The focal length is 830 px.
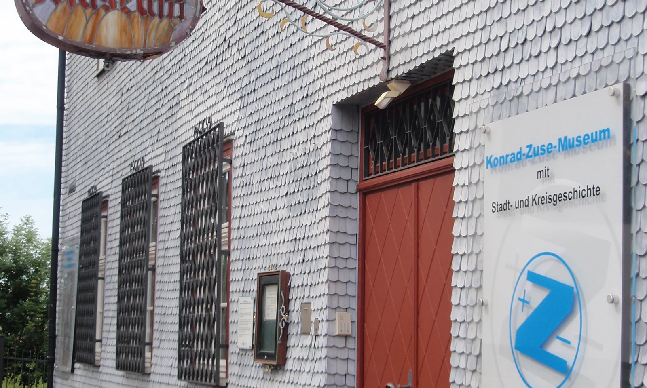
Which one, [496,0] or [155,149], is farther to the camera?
[155,149]

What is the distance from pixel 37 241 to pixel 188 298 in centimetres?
2111

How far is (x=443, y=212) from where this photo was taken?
6.26 meters

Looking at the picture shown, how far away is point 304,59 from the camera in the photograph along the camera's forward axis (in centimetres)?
811

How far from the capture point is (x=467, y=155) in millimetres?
5629

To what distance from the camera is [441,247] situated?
624 centimetres

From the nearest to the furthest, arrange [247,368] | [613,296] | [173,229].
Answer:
[613,296] → [247,368] → [173,229]

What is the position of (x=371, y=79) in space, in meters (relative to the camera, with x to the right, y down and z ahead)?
(0.40, -0.96, 6.92)

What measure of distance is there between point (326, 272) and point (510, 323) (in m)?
2.55

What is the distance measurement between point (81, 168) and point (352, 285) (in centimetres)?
1031

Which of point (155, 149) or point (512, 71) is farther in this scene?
point (155, 149)

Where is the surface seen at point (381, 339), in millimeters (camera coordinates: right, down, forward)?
(489, 1220, 6926)

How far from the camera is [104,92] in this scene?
1523cm

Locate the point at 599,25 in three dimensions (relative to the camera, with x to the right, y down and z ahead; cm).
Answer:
(155, -95, 465)

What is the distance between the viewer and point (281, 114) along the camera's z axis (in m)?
8.50

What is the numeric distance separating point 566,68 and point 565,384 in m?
1.81

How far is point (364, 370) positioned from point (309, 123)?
7.85 feet

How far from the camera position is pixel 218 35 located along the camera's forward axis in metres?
10.2

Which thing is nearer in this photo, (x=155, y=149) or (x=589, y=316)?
(x=589, y=316)

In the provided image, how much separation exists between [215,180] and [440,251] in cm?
426

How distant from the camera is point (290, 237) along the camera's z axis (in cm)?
810

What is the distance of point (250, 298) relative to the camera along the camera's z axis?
8758mm

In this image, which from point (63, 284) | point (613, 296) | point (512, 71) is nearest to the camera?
point (613, 296)
